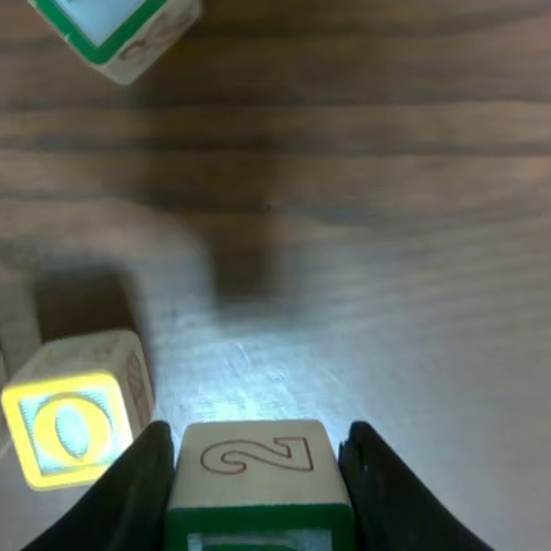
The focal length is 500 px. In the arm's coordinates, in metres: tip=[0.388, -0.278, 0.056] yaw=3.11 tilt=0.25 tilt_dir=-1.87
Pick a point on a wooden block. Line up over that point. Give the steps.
Wooden block: at (259, 498)
Going straight down, the gripper lands at: (246, 451)
Error right in the picture ~ 0.001 m
Error up in the picture ~ 0.005 m (measured in the arm's xy plane; from this camera angle, the point appears below the landing spot)
Picture right, in the arm's axes = (cos(yaw), sin(yaw)) = (cos(3.11), sin(3.11)) = (-1.000, 0.032)
Picture up, in the arm's axes = (-sin(yaw), cos(yaw)) = (-0.032, -1.000)
Move = error right * picture right + error up * picture up = 0.001 * (-1.000, 0.032) + 0.005 * (-0.032, -1.000) = (-0.001, -0.005) m
Target = tip + move = (0.388, -0.278) + (-0.001, -0.005) = (0.387, -0.283) m
Distance to move = sqrt((-0.001)**2 + (-0.005)**2) = 0.005 m
Lined up to begin with (within 0.02 m)? 0.005 < 0.02, so yes
